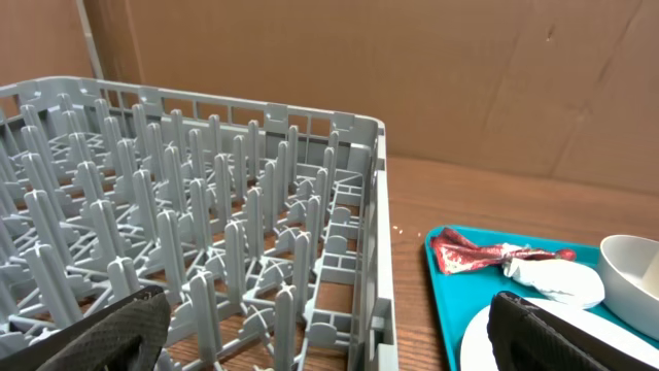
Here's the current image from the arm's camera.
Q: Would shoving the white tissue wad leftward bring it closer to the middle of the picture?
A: Yes
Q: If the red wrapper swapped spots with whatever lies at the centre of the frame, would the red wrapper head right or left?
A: Left
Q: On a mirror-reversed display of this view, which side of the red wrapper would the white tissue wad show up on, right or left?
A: Left
